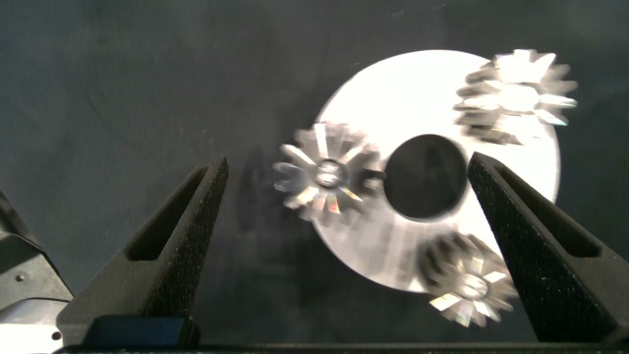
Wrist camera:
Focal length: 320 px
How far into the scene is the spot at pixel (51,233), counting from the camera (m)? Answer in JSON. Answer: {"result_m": 0.218}
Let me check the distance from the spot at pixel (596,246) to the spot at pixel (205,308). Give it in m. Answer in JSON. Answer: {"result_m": 0.211}
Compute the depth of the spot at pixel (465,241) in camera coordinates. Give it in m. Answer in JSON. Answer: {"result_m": 0.165}
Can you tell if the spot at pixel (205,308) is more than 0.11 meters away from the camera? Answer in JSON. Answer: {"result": true}
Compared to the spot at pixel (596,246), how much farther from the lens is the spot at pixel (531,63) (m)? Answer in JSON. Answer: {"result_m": 0.057}
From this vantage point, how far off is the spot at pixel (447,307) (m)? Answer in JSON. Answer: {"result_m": 0.162}
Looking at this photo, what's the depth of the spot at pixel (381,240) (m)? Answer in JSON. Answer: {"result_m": 0.186}
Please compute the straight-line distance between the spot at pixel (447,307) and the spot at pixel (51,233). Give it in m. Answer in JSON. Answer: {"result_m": 0.258}
